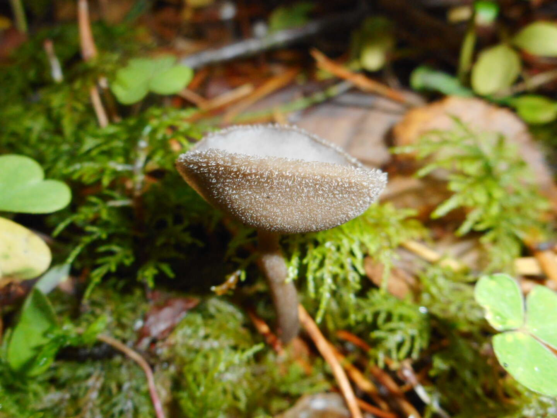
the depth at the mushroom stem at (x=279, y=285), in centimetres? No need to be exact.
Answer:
7 cm
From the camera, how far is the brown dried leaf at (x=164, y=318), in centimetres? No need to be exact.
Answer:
7 cm
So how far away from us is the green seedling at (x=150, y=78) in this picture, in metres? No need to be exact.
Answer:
0.08 m
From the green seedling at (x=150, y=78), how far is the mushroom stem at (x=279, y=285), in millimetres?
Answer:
42 mm
